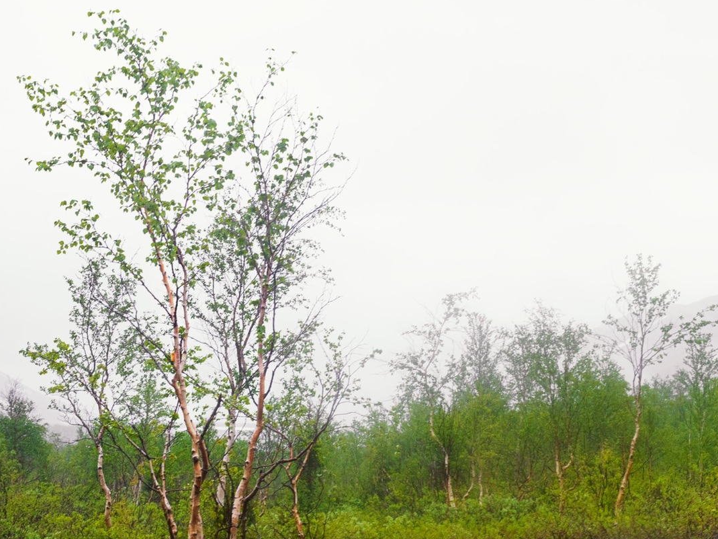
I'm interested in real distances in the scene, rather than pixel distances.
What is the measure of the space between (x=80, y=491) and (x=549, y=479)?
38.2 metres

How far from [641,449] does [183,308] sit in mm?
33176

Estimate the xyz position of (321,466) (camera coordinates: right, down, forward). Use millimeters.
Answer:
(-1603, 8726, 37085)

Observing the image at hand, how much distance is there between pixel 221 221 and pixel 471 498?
84.6 feet

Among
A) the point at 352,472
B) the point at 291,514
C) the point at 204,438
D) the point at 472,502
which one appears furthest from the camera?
the point at 352,472

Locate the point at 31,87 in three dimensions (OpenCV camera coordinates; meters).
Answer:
(-9.62, -5.38, 26.15)

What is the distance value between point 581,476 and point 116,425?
28.3 m

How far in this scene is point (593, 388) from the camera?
50862 mm

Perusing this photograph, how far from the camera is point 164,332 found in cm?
2893

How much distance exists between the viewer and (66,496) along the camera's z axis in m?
61.5

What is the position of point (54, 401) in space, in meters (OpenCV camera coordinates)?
(-15.73, 6.93, 45.54)

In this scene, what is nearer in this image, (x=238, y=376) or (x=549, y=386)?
(x=238, y=376)

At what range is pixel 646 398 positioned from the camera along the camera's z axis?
178 ft

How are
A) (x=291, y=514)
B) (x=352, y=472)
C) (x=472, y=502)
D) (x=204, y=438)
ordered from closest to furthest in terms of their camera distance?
(x=204, y=438) → (x=291, y=514) → (x=472, y=502) → (x=352, y=472)

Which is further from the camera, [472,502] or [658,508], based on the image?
[472,502]

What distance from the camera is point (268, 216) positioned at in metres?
28.4

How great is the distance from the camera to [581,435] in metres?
50.0

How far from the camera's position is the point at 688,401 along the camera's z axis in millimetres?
76536

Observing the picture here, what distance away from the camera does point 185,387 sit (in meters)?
26.6

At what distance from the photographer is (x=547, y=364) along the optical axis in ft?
179

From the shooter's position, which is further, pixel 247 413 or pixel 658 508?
pixel 658 508

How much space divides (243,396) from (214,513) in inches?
232

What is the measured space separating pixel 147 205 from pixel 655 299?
31508 millimetres
